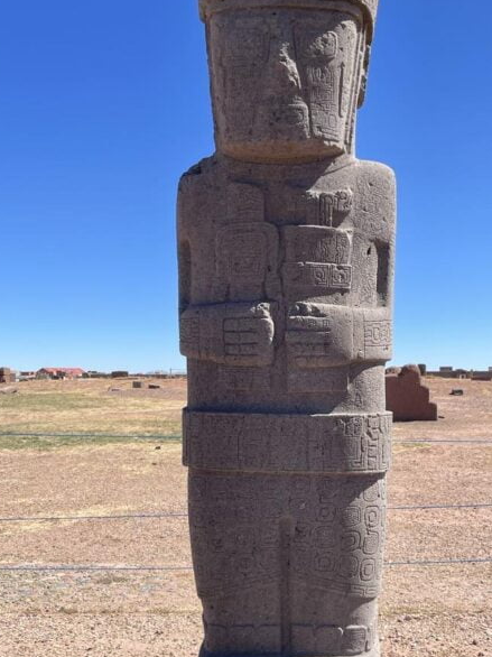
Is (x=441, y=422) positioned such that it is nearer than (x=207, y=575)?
No

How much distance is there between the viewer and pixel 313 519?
123 inches

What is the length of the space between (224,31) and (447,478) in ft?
31.7

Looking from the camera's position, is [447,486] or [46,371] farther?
[46,371]

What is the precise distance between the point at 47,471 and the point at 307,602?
10.7 metres

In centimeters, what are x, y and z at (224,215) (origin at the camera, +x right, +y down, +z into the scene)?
(-8, -44, 327)

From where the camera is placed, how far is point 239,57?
3135 millimetres

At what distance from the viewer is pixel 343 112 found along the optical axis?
3.21 m

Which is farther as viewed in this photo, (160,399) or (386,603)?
(160,399)

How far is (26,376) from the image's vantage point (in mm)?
48482

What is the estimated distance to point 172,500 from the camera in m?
10.5

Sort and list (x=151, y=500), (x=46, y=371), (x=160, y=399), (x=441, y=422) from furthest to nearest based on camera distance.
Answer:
(x=46, y=371), (x=160, y=399), (x=441, y=422), (x=151, y=500)

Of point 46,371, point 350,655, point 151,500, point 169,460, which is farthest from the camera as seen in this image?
point 46,371

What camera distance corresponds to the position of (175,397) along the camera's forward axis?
26.2 m

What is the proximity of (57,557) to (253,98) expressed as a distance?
5.87 m

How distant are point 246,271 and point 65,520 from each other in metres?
7.16

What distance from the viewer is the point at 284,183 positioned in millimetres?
3252

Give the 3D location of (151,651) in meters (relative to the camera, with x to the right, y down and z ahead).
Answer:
(-0.61, 2.11, 5.27)

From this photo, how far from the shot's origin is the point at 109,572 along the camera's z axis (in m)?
7.29

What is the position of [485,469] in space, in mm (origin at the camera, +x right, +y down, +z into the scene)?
(3696, 2165, 12406)

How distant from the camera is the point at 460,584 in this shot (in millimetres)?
6696

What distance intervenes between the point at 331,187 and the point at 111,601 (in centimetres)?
439

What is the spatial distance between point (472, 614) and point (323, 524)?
3.28 metres
